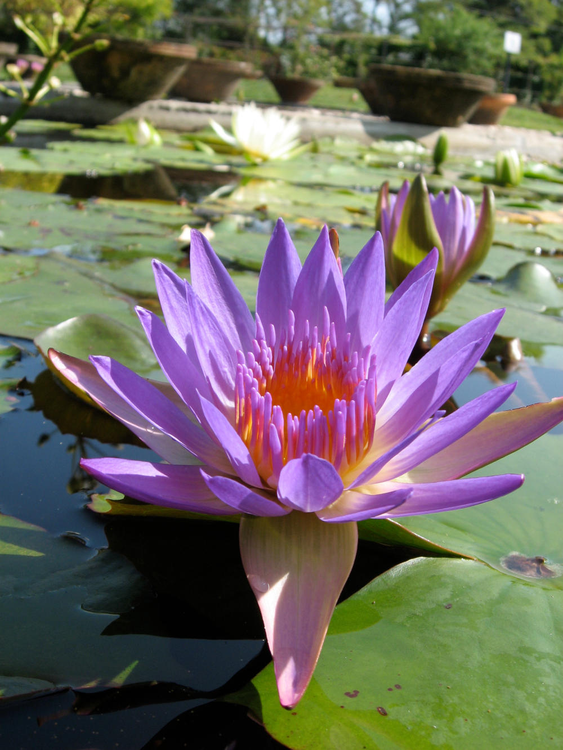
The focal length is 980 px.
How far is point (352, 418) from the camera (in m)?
0.265
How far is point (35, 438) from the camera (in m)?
0.318
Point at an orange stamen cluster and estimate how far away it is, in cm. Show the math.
Pixel: (305, 400)
Endpoints: (235, 418), (375, 382)
Size in the image = √((375 − 235)² + (418 − 382)²) = 145 px
Physical size ≈ 4.0 cm
Distance = focal length × physical size ÷ size in the image = 980 × 4.0 ÷ 145 = 27.0 cm
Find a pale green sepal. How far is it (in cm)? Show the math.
Pixel: (296, 587)
Endpoints: (292, 706), (298, 511)
Size in the image = √((298 − 292)² + (706 − 511)²) = 195 px
Physical size ≈ 5.2 cm
Distance = focal length × physical size ÷ size in the image = 980 × 5.2 ÷ 195 = 26.1 cm
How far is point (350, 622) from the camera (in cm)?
26.6
